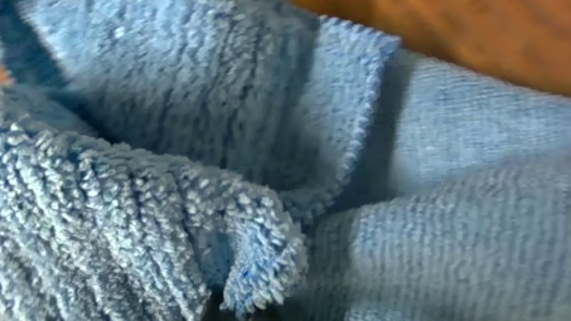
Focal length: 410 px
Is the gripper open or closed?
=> Can't tell; it isn't clearly visible.
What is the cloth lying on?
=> The blue cloth is on an orange-brown surface.
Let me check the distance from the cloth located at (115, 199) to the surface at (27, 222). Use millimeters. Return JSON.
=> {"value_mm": 24}
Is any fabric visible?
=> Yes, there is.
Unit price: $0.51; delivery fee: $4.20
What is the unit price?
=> $0.51
